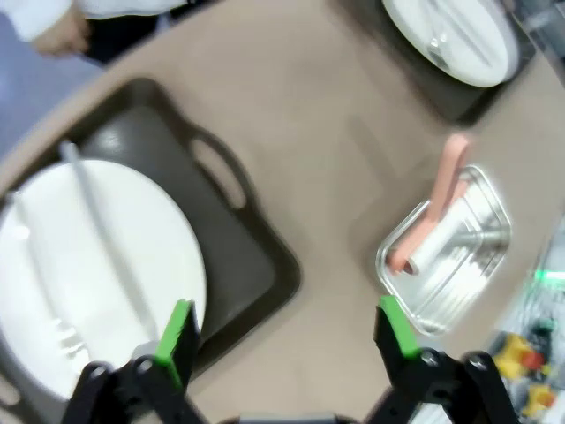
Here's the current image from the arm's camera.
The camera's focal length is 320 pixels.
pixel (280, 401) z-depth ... 12.5 inches
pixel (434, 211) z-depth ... 11.3 inches
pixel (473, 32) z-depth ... 16.6 inches
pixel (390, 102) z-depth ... 14.8 inches
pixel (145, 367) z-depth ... 3.4 inches
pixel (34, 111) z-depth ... 36.7 inches
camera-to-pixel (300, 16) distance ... 14.4 inches
